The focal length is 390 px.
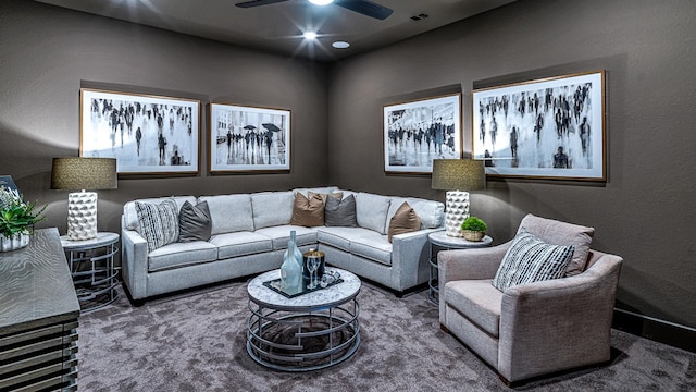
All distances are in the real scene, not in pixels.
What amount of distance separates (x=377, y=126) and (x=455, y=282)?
293 cm

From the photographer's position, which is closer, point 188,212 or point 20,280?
point 20,280

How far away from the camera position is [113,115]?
4.19 meters

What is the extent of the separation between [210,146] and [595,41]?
4.20 meters

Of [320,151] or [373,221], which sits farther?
[320,151]

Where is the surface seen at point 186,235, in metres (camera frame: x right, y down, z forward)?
(-1.69, 0.41, 4.04)

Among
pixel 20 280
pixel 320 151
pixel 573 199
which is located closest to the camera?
pixel 20 280

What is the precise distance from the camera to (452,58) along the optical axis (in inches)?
170

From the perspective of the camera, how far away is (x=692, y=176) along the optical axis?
2729mm

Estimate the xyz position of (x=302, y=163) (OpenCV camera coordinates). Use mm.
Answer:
(-682, -485, 5852)

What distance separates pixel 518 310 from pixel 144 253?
3.12 m

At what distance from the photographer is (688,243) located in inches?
108

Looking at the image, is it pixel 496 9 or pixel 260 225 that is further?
pixel 260 225

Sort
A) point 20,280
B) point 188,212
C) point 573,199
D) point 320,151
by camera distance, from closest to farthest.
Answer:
point 20,280 < point 573,199 < point 188,212 < point 320,151

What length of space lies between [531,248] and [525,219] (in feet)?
1.67

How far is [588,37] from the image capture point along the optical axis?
3213 mm

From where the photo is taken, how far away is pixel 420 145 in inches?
187

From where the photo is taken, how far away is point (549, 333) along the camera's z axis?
7.49 feet

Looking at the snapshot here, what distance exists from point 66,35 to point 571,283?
494 cm

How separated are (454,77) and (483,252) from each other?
2.18 m

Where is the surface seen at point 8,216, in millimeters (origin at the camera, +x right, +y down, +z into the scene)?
(-1858, 110, 2117)

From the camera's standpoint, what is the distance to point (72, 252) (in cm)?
361

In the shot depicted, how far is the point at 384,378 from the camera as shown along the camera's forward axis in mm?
2381
